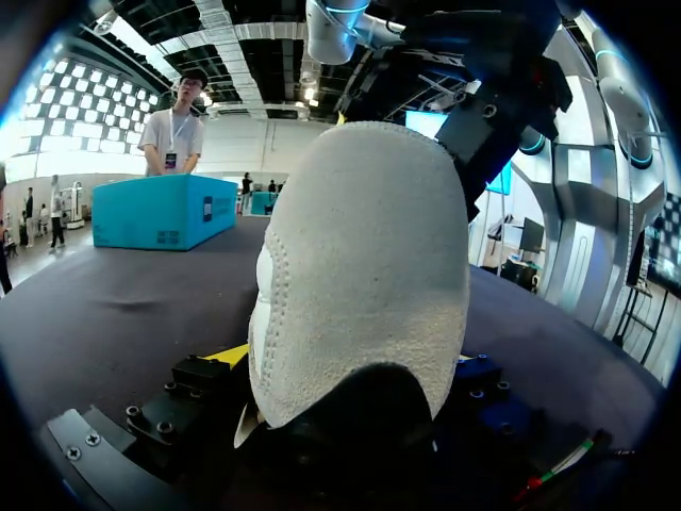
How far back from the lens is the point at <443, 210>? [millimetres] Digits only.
53
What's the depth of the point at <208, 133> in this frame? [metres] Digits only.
5.230
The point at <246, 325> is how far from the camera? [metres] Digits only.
0.173
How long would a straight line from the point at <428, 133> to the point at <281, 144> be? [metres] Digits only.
5.508
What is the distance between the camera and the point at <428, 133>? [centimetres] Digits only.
165.8
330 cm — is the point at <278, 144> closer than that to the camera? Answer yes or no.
no
